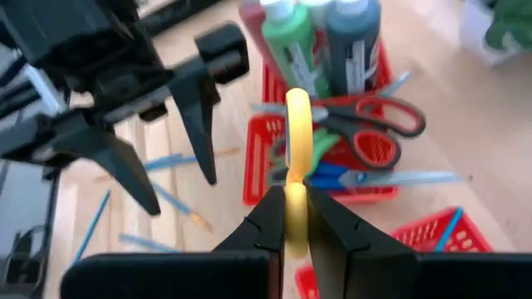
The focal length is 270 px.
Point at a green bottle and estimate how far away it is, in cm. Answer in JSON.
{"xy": [288, 32], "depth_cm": 25.5}
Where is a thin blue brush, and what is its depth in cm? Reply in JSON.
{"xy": [451, 225], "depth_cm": 21.6}
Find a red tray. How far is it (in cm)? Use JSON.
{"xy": [267, 124], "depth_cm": 32.3}
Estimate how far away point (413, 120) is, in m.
0.323
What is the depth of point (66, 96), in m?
0.591
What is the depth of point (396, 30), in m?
0.389
